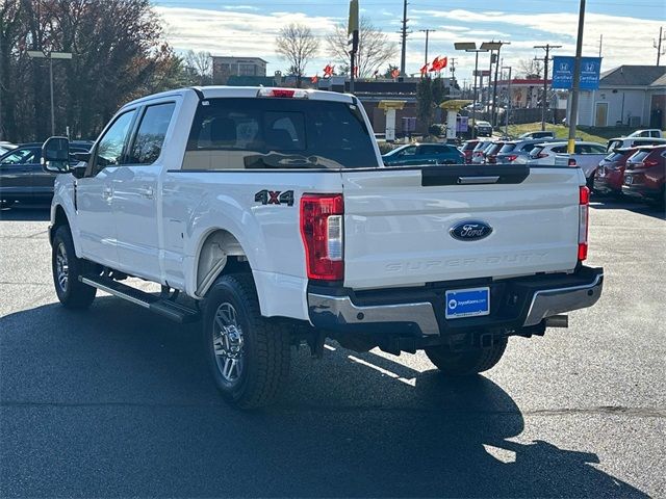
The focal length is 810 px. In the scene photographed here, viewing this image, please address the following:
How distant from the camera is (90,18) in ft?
152

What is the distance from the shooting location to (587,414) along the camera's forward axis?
221 inches

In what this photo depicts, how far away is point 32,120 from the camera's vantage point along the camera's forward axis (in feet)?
156

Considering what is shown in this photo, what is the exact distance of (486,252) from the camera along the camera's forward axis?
16.9 ft

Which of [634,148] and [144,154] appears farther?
[634,148]

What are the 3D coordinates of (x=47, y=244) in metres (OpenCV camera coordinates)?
(-4.97, -0.08, 14.05)

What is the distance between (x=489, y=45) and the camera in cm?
6356

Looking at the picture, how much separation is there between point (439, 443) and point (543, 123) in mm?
69471

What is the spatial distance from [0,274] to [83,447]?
673 cm

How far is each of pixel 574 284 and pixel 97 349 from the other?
4165 millimetres

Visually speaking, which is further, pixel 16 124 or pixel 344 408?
pixel 16 124

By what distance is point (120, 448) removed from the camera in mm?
4895

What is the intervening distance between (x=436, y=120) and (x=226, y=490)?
254 feet

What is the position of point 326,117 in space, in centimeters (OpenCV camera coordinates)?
(-6, -120, 738)

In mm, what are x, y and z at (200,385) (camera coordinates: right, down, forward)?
(-1019, 1043, 6203)

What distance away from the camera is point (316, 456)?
4824mm

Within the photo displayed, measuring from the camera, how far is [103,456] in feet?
15.6

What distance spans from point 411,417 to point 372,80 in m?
71.0

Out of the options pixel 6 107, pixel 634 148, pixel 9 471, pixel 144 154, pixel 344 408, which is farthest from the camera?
pixel 6 107

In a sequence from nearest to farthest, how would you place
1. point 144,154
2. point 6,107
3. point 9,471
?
point 9,471
point 144,154
point 6,107

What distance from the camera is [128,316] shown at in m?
8.60

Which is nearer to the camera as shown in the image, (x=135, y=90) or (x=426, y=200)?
(x=426, y=200)

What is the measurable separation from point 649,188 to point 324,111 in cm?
1566
